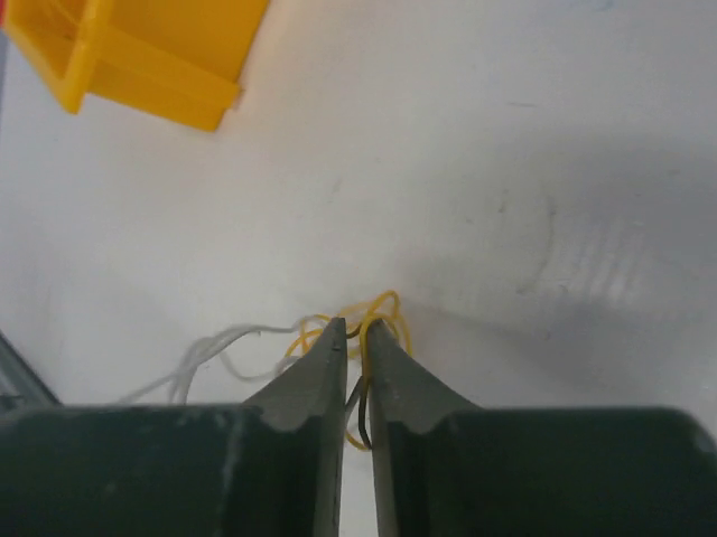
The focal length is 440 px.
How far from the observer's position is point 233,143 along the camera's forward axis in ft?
0.80

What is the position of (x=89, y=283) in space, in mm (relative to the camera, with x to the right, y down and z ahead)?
(-217, 7, 348)

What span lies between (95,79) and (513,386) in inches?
8.48

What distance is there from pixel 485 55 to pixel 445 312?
96mm

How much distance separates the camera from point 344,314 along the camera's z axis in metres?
0.19

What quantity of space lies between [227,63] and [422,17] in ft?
0.36

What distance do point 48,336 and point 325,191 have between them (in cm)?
34.3

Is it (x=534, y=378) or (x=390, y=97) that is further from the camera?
(x=390, y=97)

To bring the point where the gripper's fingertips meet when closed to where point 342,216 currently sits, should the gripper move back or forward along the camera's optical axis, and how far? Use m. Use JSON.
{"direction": "forward", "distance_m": 0.048}

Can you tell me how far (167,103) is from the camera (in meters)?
0.22

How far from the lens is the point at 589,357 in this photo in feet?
0.45

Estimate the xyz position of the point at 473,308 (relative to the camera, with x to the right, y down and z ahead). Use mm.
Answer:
(41, 12, 160)

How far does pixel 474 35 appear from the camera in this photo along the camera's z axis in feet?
0.53

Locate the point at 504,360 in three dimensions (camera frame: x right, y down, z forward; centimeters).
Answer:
(5.1, 3.0, 15.3)

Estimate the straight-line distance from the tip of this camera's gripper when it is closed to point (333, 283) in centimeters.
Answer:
5.2

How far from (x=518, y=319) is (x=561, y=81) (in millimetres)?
81

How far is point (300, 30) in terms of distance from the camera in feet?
0.71

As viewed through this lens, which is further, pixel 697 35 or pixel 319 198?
pixel 319 198

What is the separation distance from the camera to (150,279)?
0.960ft

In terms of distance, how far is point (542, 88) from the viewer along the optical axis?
147 millimetres

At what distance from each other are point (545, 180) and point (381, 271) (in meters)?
0.07

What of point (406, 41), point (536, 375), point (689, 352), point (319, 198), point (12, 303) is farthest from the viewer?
point (12, 303)

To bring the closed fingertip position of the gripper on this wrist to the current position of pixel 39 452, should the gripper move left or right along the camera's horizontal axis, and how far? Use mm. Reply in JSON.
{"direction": "left", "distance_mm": 22}

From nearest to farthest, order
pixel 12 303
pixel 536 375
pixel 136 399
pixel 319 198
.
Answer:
pixel 536 375 < pixel 319 198 < pixel 136 399 < pixel 12 303

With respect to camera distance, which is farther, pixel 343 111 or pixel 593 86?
pixel 343 111

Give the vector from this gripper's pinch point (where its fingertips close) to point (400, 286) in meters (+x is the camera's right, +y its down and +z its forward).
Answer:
(0.018, -0.012, 0.029)

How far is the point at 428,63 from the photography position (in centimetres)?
17.3
